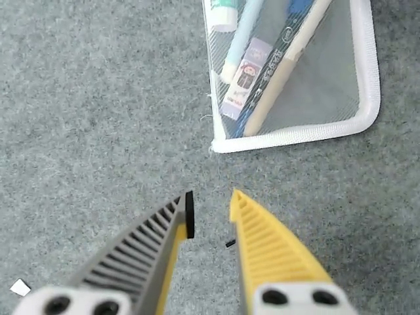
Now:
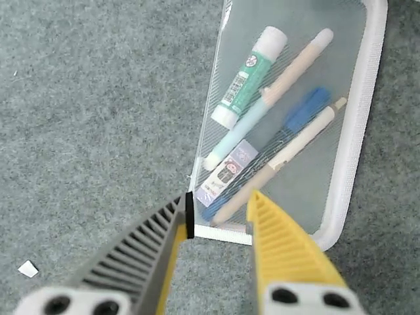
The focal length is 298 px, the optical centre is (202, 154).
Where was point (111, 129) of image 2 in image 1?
[92, 141]
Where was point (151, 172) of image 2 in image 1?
[136, 181]
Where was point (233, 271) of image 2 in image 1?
[227, 275]
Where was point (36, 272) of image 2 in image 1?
[28, 290]
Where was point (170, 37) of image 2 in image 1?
[144, 42]
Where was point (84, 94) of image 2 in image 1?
[62, 107]
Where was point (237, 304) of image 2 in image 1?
[234, 308]
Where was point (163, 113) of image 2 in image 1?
[143, 121]
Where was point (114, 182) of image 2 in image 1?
[99, 194]
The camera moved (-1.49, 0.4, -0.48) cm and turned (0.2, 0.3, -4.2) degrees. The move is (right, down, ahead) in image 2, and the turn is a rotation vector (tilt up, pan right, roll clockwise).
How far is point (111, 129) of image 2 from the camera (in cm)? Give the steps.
In image 1: (92, 141)
Lens distortion: small
Without the rotation = (92, 141) rotated by (-0.2, -0.3, 4.2) degrees = (91, 134)
Shift in x = 91 - 111 = -20 px
Pixels from centre = 91 - 202 = -111 px
Depth = (focal length * move right - pixels from centre * move ahead) / shift = (298 * (-1.49) - (-111) * (-0.48)) / (-20) = (-444.02 - 53.28) / (-20) = -497.3 / (-20) = 24.9 cm
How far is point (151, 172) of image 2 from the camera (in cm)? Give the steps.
In image 1: (136, 181)
Lens distortion: small
Without the rotation = (136, 181) rotated by (-0.2, -0.3, 4.2) degrees = (133, 177)
Shift in x = 133 - 151 = -18 px
Pixels from centre = 133 - 202 = -69 px
Depth = (focal length * move right - pixels from centre * move ahead) / shift = (298 * (-1.49) - (-69) * (-0.48)) / (-18) = (-444.02 - 33.12) / (-18) = -477.14 / (-18) = 26.5 cm
